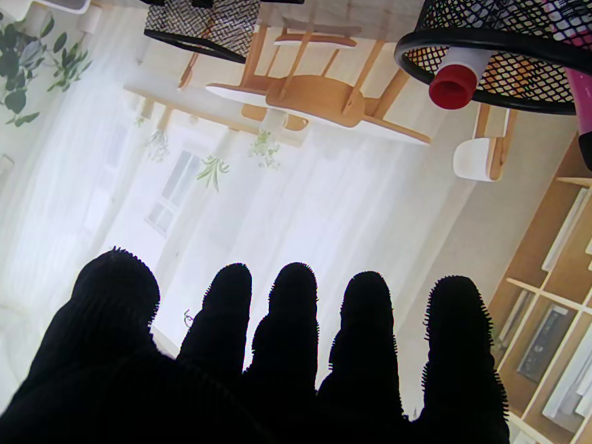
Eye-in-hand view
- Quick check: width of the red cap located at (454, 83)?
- Probably around 14 millimetres.
